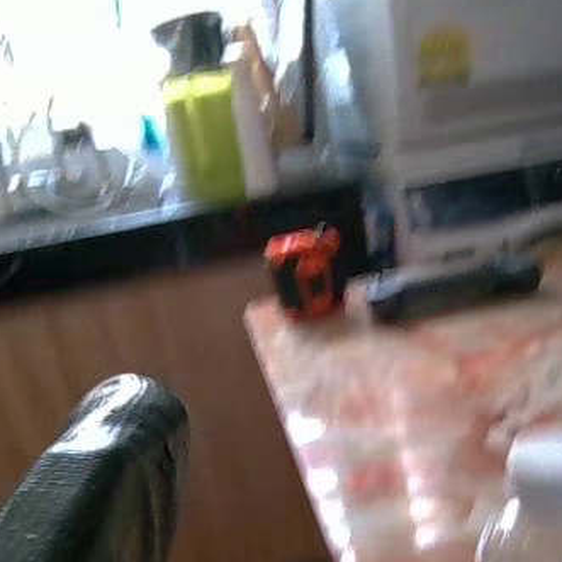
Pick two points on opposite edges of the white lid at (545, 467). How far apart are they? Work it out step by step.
Real size ≈ 3.0 cm
Opposite edges: (535, 431), (560, 519)
Size in the image = √((560 - 535)² + (519 - 431)²) = 91 px
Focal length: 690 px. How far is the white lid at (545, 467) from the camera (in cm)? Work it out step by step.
Distance from the camera = focal length · real size / size in the image = 690 · 3.0 / 91 = 22.7 cm
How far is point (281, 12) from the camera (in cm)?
120.8
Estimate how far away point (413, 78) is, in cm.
102.7
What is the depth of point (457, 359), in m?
0.664
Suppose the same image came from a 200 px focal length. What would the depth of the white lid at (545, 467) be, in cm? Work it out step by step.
Distance from the camera = focal length · real size / size in the image = 200 · 3.0 / 91 = 6.6 cm
